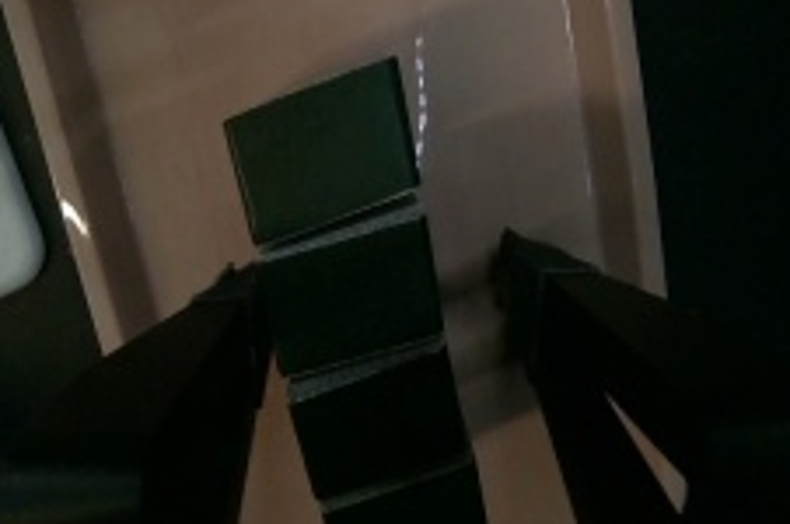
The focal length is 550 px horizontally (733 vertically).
**Question:** How long is the sushi roll at column 333, row 165 in reality?
[A] 3.9 cm [B] 12.5 cm [C] 5.7 cm [D] 8.5 cm
**Answer:** A

**Question:** Between the pink tray at column 159, row 5 and the sushi roll at column 333, row 165, what's the distance?
[A] 12.5 cm [B] 6.2 cm
**Answer:** B

